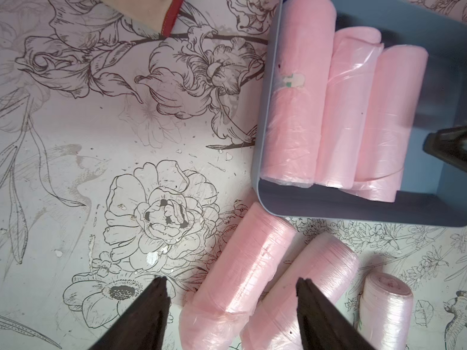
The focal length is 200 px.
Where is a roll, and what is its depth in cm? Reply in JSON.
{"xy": [214, 317], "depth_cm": 16.9}
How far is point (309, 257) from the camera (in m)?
0.210
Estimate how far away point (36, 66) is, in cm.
15.9
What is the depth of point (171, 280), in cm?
20.7
